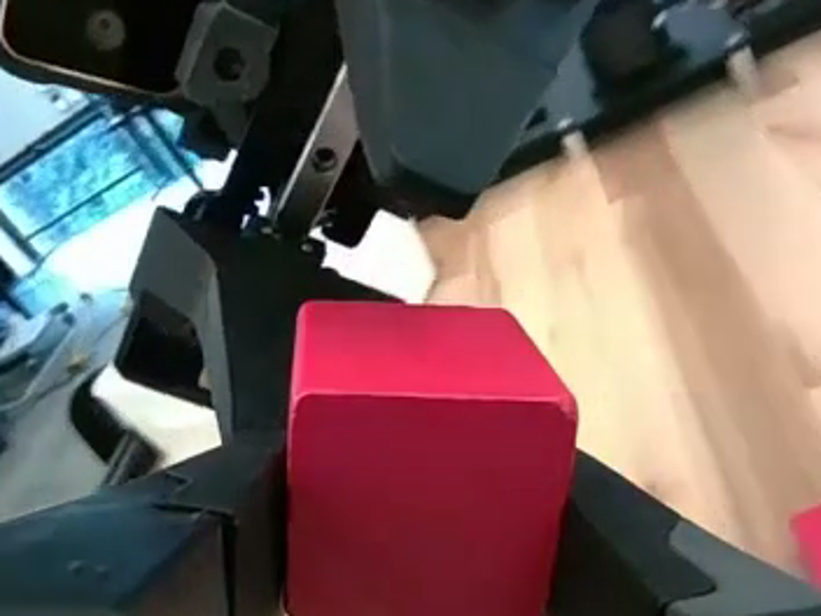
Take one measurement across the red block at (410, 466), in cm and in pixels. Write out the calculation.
True size ≈ 3.0 cm
Opposite edges: (291, 462), (570, 472)
Size in the image = sqrt((570 - 291)^2 + (472 - 462)^2) = 279 px
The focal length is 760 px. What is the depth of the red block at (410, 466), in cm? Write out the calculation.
Depth = focal length * true size / size in the image = 760 * 3.0 / 279 = 8.2 cm
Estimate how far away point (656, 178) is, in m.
0.433
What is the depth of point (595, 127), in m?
0.505
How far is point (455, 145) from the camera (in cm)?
10.1
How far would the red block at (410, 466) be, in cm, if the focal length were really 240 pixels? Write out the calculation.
Depth = focal length * true size / size in the image = 240 * 3.0 / 279 = 2.6 cm
